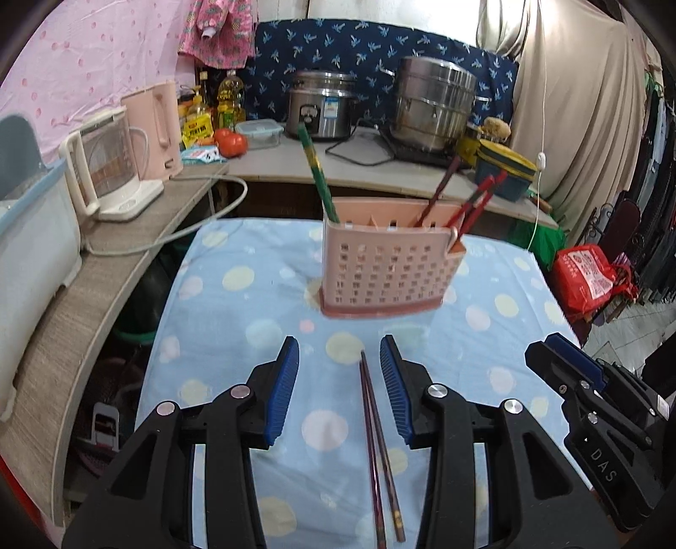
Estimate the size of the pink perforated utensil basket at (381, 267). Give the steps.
Real size ≈ 15.9 cm
Opposite edges: (392, 315), (394, 198)
Size in pixels = √((394 − 392)² + (315 − 198)²) = 117 px
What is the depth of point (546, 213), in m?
0.706
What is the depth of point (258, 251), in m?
0.437
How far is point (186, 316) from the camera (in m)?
0.325
